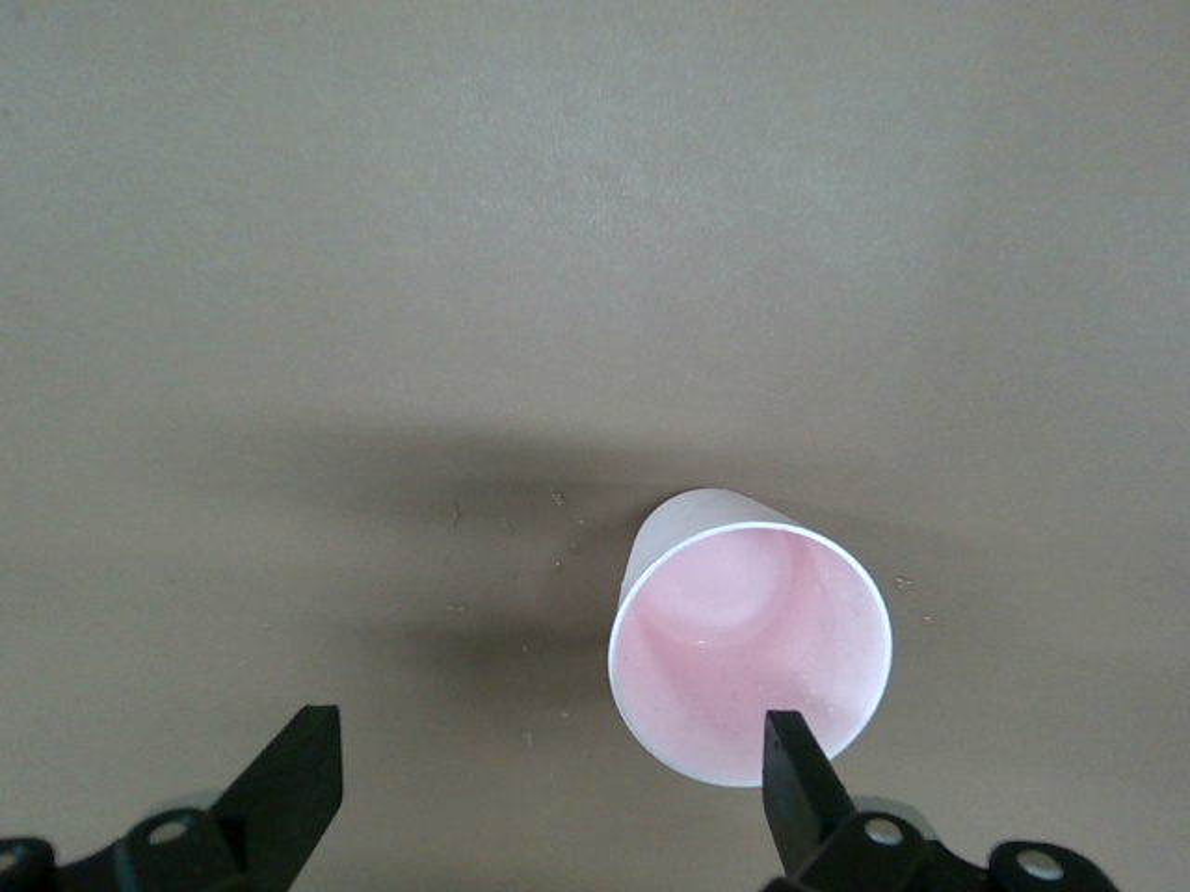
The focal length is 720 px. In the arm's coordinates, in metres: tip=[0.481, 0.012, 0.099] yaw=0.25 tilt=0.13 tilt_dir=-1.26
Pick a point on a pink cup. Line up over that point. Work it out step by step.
Pink cup: at (746, 617)
Spot straight below the gripper: (570, 559)
Offset right in the picture ≈ 0.066 m
Offset up in the picture ≈ -0.024 m
Picture right, in the arm's axes = (cos(yaw), sin(yaw)) = (cos(0.25), sin(0.25)) = (0.969, 0.247)
Picture up, in the arm's axes = (-sin(yaw), cos(yaw)) = (-0.247, 0.969)
Move = offset right × picture right + offset up × picture up = 0.066 × (0.969, 0.247) + (-0.024) × (-0.247, 0.969) = (0.070, -0.007) m
Goal = tip + move = (0.481, 0.012) + (0.070, -0.007) = (0.551, 0.005) m
Length of the move = √(0.070² + (-0.007)²) = 0.070 m
Lined up before moving (within 0.02 m)? 0.070 ≥ 0.02, so no
